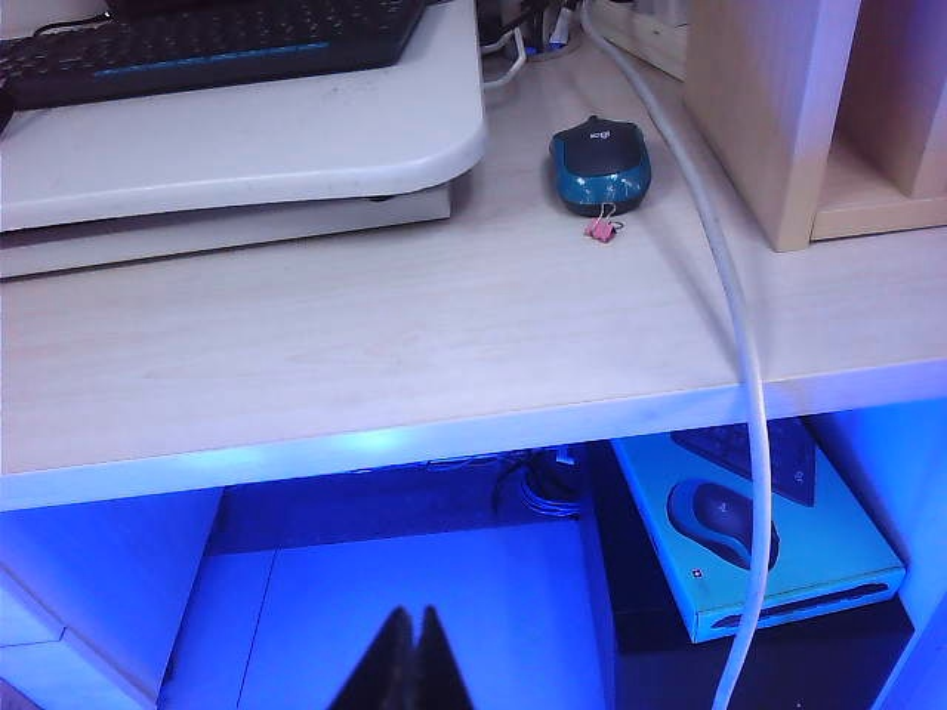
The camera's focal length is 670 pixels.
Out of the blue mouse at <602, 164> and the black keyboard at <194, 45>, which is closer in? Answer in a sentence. The blue mouse at <602, 164> and the black keyboard at <194, 45> differ in depth, and the closer of them is the blue mouse.
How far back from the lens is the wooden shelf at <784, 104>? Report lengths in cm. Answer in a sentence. The wooden shelf at <784, 104> has a depth from the camera of 31.4 centimetres.
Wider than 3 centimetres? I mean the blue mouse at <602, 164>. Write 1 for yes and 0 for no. 1
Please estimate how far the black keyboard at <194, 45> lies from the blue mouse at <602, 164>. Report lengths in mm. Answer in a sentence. distance from the black keyboard at <194, 45> to the blue mouse at <602, 164> is roughly 315 millimetres
